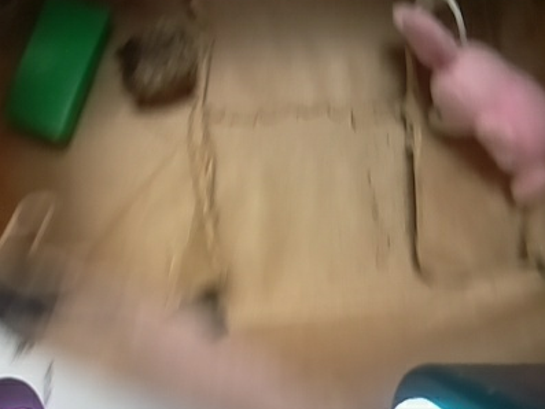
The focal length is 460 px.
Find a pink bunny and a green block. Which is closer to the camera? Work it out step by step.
Pink bunny: at (485, 99), depth ≈ 19.3 cm
Green block: at (58, 65), depth ≈ 22.7 cm
Comparison: 19.3 < 22.7
Closer: pink bunny
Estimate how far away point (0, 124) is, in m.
0.223
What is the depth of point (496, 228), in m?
0.234
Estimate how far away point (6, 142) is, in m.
0.226
